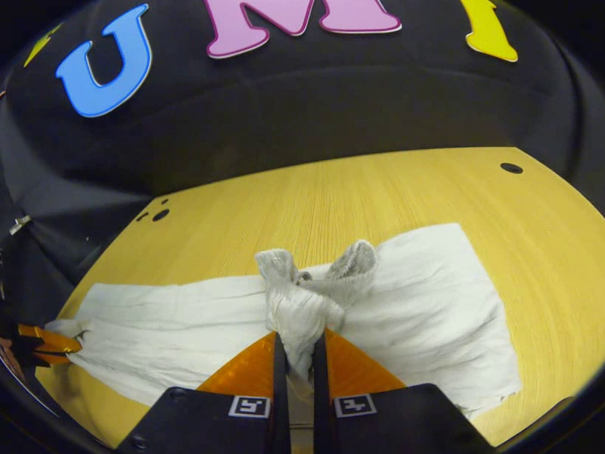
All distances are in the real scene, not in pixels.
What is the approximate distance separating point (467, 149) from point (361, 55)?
1.247 ft

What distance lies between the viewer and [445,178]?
1.283 ft

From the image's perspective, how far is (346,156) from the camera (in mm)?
557

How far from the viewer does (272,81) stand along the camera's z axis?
0.402 meters

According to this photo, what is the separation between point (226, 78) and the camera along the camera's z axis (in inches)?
15.49

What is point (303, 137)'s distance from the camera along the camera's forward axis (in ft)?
1.684

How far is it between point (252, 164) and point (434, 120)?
473 millimetres

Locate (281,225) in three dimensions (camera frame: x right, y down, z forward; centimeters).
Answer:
(-3.4, -0.3, 39.0)

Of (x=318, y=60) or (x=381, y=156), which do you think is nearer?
(x=318, y=60)

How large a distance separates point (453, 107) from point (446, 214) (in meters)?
0.349

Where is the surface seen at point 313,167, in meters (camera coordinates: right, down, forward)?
(0.027, -0.161, 0.551)

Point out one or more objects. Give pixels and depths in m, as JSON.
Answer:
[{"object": "tabletop", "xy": [340, 188], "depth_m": 0.442}]

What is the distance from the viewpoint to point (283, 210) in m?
0.421

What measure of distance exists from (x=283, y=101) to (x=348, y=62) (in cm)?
16.9

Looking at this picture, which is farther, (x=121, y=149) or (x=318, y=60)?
(x=121, y=149)

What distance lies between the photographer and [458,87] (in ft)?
1.196

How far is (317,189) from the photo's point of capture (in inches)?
17.87
